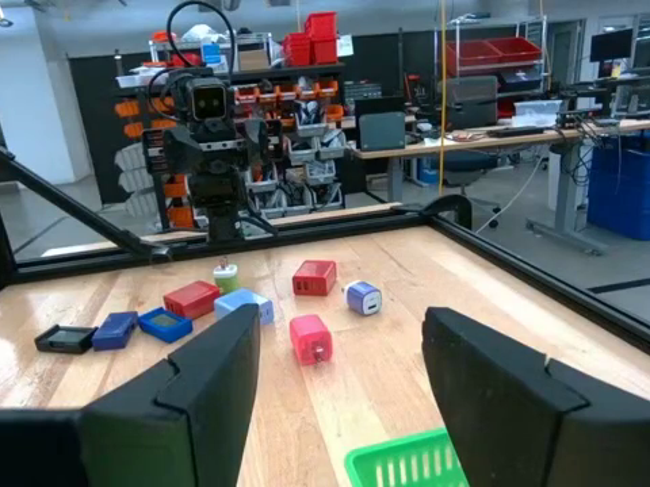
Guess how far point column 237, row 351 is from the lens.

roughly 8.0 cm

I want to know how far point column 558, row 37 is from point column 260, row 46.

roughly 384.0 cm

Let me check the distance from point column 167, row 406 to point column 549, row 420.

roughly 5.2 cm

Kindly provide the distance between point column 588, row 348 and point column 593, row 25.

roughly 543.8 cm

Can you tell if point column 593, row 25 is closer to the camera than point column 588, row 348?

no

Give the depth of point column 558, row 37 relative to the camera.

roughly 471.9 cm

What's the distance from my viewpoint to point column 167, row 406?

roughly 5.7 cm

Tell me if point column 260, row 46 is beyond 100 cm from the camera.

yes

